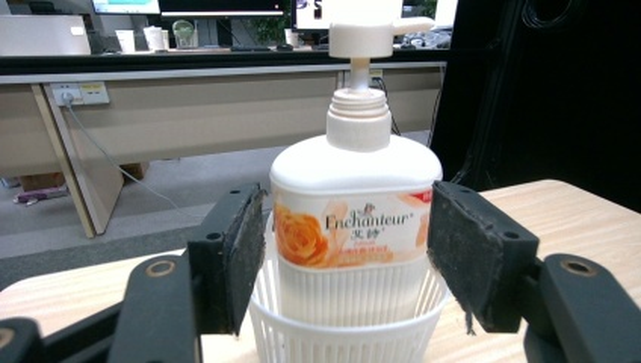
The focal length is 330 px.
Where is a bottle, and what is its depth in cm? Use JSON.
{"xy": [353, 177], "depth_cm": 16.6}
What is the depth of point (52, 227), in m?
1.500
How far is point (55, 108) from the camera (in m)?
1.195
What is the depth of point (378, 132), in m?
0.170
